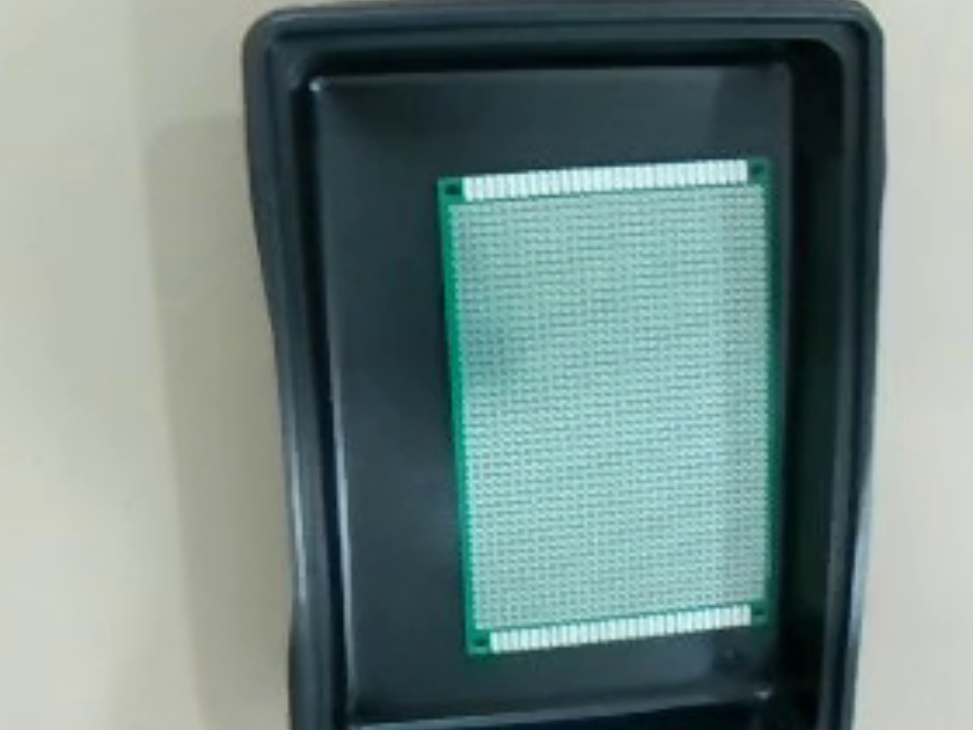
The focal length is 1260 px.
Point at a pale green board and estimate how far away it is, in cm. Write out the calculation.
Location: (613, 401)
Edges: (451, 416), (774, 396)
Size in pixels = √((774 - 451)² + (416 - 396)²) = 324 px
Physical size ≈ 8.1 cm
Distance from the camera = focal length × physical size / size in pixels = 1260 × 8.1 / 324 = 31.5 cm
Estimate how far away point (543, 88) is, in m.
0.274
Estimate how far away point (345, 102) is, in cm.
27.5
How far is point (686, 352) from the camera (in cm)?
29.3
